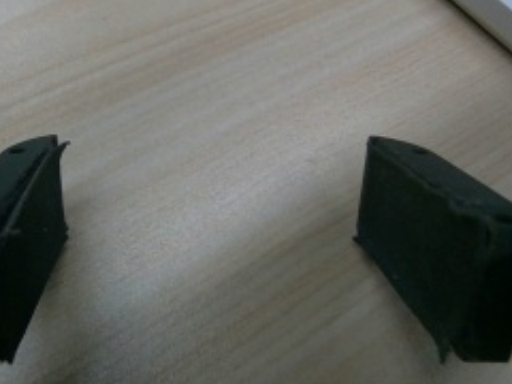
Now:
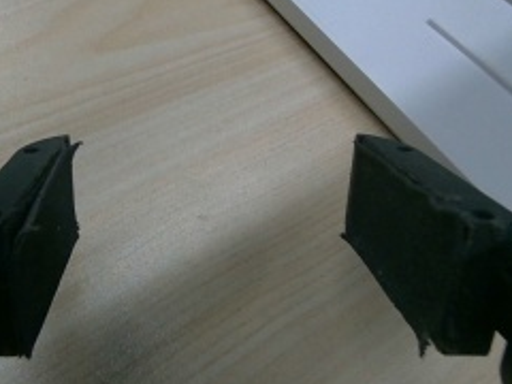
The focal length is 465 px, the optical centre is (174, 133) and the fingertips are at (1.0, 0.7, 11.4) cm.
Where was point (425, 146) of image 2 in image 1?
out of view
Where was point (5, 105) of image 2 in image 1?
[83, 47]
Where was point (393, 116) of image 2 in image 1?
out of view
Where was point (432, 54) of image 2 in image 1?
out of view
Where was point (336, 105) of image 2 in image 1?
[453, 35]
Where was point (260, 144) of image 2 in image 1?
[369, 80]
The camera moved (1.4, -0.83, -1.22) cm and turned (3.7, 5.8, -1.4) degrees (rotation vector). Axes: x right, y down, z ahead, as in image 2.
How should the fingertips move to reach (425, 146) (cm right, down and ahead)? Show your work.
Same point in image 1: out of view, so can't triangulate
Depth by eye ~ 13.7 cm
Right of the camera = (x - centre x) * depth / focal length = (425 - 174) * 13.7 / 465 = 7.4 cm
Down from the camera = (y - centre y) * depth / focal length = (146 - 133) * 13.7 / 465 = 0.4 cm
Offset = (right, down, depth) - fingertips = (7.4, 0.4, 13.7) - (1.0, 0.7, 11.4) = (6.4, -0.3, 2.3) cm
If I closed now, would that point be between the fingertips? no
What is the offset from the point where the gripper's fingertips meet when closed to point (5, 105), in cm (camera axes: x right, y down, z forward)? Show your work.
Same point in image 1: (83, 47)
Lens distortion: small
Without the rotation = (83, 47) rotated by (-3.7, -5.8, 1.4) degrees = (36, 73)
Shift in y = 73 - 105 = -32 px
Pixels from centre = 73 - 133 = -60 px
Depth = (focal length * move down - pixels from centre * move ahead) / shift = (465 * (-0.83) - (-60) * (-1.22)) / (-32) = (-385.95 - 73.2) / (-32) = -459.15 / (-32) = 14.3 cm
Right of the camera = (x - centre x) * depth / focal length = (5 - 174) * 14.3 / 465 = -5.2 cm
Down from the camera = (y - centre y) * depth / focal length = (105 - 133) * 14.3 / 465 = -0.9 cm
Offset = (right, down, depth) - fingertips = (-5.2, -0.9, 14.3) - (1.0, 0.7, 11.4) = (-6.2, -1.6, 2.9) cm
If I closed now, would that point be between the fingertips? no
